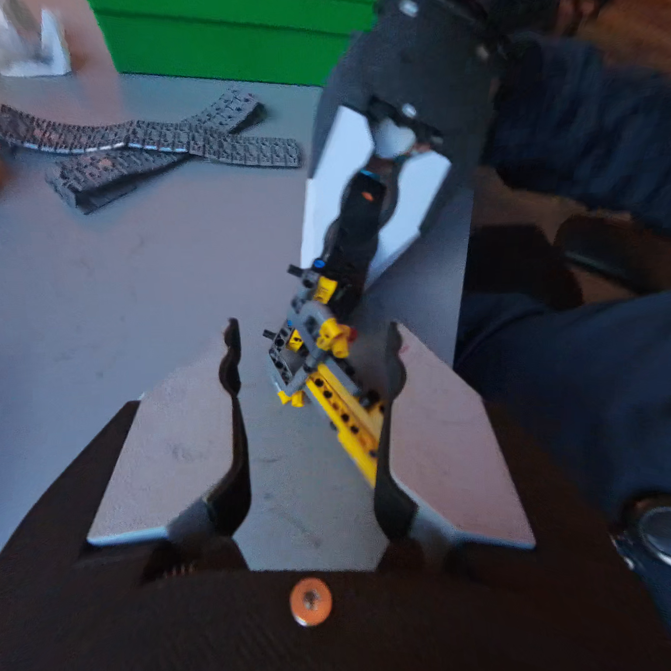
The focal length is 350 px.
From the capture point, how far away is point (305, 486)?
202 millimetres

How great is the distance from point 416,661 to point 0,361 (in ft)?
0.895

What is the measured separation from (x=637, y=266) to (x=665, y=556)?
32.1cm

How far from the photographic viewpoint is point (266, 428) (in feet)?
0.702

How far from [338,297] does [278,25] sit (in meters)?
0.324

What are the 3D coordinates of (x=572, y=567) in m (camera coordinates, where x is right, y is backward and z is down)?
(0.038, -0.058, 0.038)

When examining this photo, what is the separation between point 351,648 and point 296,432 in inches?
6.95

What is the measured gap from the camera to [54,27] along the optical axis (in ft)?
1.065

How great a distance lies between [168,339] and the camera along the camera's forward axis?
231 millimetres

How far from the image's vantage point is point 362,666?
0.137ft

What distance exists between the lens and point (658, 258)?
15.44 inches

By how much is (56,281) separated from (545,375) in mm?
348

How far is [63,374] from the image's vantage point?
207 mm

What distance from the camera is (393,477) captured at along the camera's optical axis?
0.232 feet

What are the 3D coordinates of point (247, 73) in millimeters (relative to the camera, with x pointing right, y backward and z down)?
(-97, -387, -276)

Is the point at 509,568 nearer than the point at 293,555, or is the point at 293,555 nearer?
the point at 509,568

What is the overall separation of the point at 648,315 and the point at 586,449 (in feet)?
0.369

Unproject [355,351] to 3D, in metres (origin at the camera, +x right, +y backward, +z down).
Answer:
(0.013, -0.253, 0.013)

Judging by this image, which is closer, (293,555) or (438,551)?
(438,551)

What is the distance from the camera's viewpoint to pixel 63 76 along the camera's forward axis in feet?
1.137
